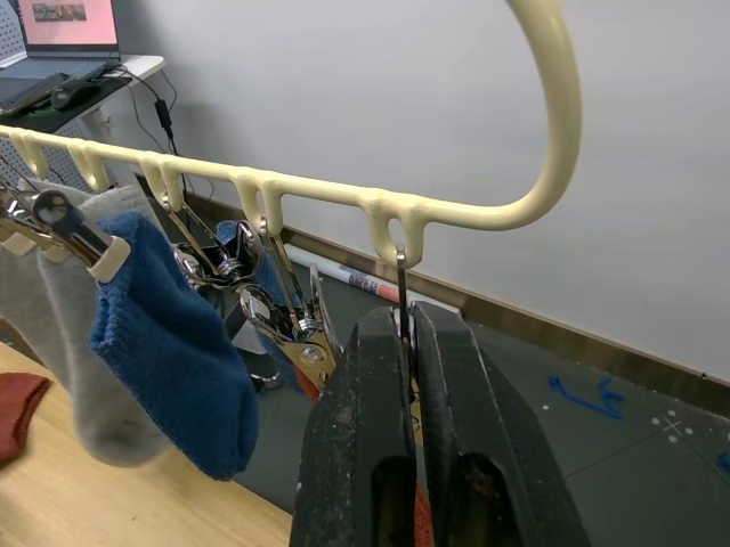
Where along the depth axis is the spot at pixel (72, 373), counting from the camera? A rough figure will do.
Roughly 26 centimeters from the viewpoint.
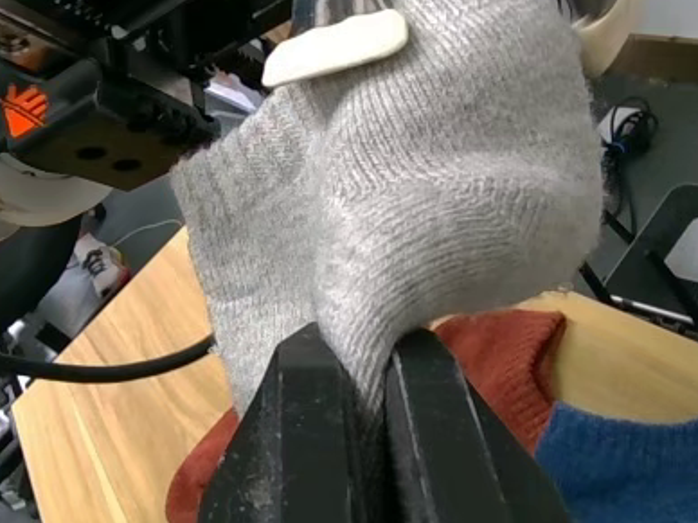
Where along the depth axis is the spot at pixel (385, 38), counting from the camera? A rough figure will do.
Roughly 10 centimeters from the viewpoint.
